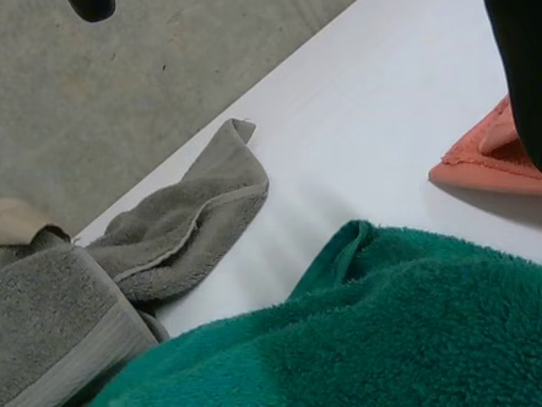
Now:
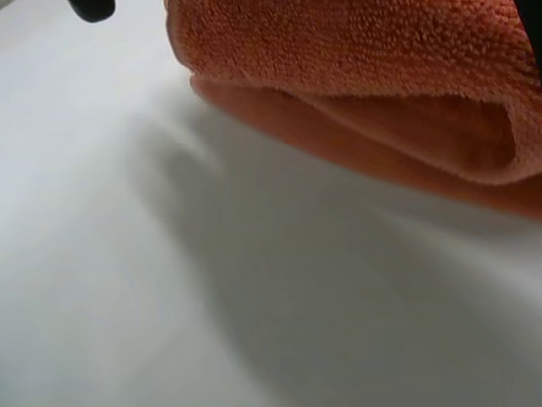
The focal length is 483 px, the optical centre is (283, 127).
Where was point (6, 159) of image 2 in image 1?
[417, 140]
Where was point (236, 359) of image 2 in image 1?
out of view
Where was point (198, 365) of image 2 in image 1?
out of view
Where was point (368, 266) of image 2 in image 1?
out of view
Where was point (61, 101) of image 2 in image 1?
[441, 99]
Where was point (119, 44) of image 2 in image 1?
[471, 55]
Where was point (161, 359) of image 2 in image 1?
out of view
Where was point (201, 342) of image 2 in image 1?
out of view
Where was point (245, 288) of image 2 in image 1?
out of view
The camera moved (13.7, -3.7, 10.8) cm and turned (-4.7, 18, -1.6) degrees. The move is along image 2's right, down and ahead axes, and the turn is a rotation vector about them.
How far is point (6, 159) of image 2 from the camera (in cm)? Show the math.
In image 1: (417, 140)
Lens distortion: small
Without the rotation = (417, 140) rotated by (4.7, -18, 1.6) degrees = (262, 102)
Parallax in x = 262 − 6 = 256 px
Pixels from centre = 262 − 283 = -21 px
Depth = (focal length × move right − pixels from centre × move ahead) ÷ parallax = (483 × 13.7 − (-21) × 10.8) ÷ 256 = (6617.1 − (-226.8)) ÷ 256 = 6843.9 ÷ 256 = 26.7 cm
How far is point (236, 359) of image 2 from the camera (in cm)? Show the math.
In image 1: out of view, so can't triangulate
Estimated depth ≈ 13.7 cm
